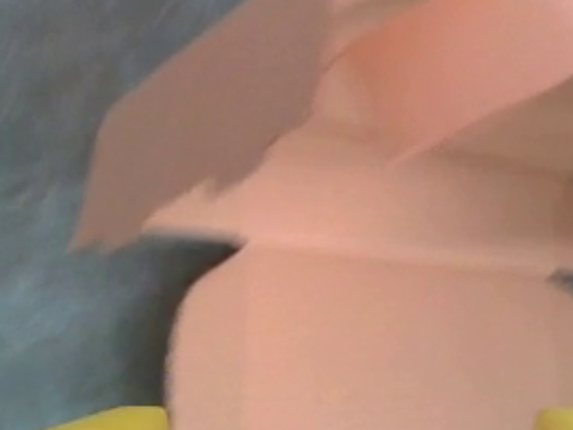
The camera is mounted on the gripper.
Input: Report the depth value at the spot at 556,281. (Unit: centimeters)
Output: 33.0
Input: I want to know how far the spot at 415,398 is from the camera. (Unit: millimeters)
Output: 279
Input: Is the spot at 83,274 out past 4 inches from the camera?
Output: Yes
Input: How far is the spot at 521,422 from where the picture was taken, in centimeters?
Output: 30.3
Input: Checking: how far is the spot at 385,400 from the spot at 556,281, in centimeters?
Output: 9.9
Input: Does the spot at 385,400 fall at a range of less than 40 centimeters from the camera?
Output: Yes
